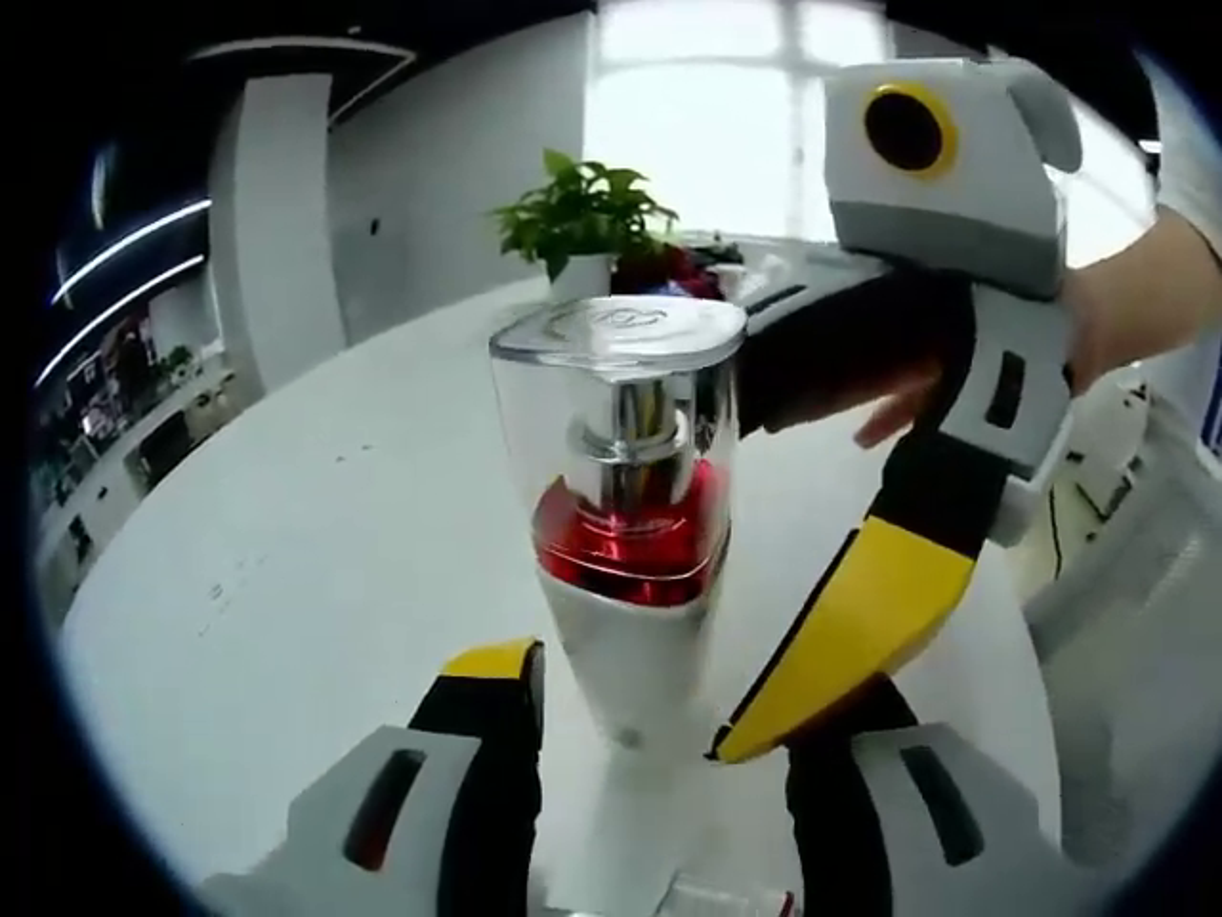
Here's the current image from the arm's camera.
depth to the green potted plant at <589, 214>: 0.651 m
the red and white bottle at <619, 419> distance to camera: 0.059 m
